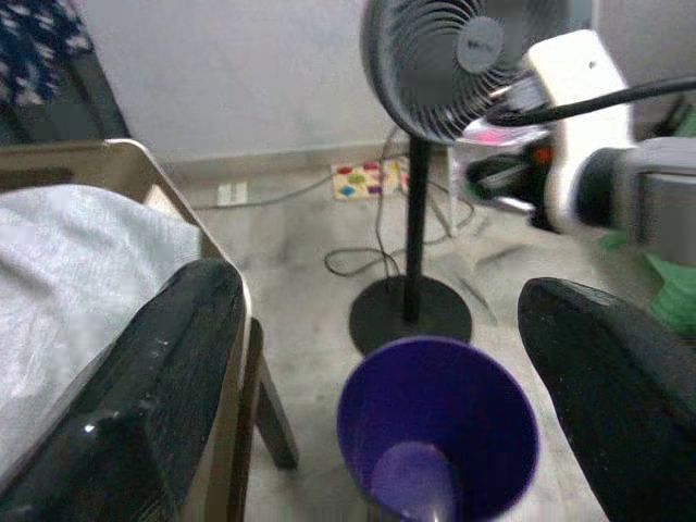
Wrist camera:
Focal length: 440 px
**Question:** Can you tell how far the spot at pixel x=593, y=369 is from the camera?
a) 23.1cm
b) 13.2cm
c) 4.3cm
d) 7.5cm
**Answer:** d)

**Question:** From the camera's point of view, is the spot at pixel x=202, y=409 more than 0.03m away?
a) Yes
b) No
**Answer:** a)

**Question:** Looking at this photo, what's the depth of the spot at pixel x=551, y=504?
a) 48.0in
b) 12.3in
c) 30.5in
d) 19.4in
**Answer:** c)

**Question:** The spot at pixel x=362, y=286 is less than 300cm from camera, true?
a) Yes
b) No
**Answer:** a)

